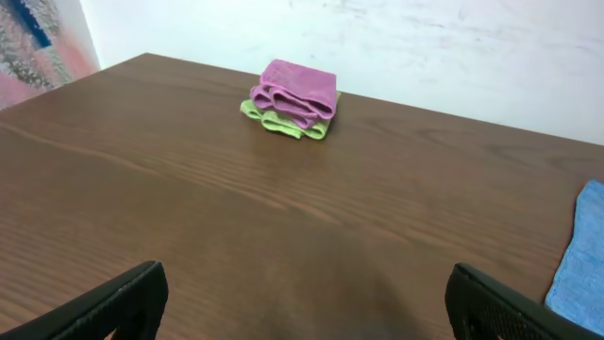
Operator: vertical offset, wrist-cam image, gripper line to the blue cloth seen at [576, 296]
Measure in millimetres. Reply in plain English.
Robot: That's 156 millimeters down, gripper frame.
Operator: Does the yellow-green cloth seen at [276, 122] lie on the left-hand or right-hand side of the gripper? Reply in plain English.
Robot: Going by the photo, left.
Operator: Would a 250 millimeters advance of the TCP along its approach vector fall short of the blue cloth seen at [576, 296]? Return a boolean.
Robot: false
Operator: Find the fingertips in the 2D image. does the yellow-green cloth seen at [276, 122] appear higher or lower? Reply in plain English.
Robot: The yellow-green cloth seen at [276, 122] is higher in the 2D image.
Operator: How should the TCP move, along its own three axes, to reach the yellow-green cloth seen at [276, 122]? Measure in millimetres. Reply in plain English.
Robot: It's 41 millimeters left, 61 millimeters down and 357 millimeters forward in the gripper's frame.
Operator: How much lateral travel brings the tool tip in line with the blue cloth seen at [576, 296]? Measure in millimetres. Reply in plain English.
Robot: Around 253 millimeters right.
